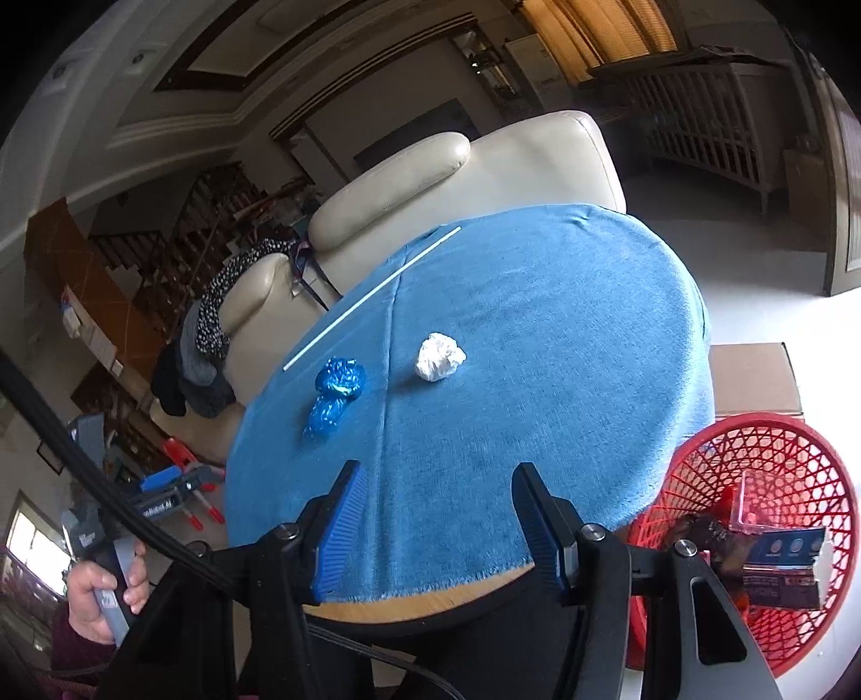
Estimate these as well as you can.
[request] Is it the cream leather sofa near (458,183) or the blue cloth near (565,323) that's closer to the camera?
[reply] blue cloth
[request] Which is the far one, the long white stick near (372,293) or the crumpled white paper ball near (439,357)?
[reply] long white stick
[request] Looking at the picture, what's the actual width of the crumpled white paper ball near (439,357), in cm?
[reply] 6
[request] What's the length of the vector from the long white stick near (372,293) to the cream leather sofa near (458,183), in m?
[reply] 0.37
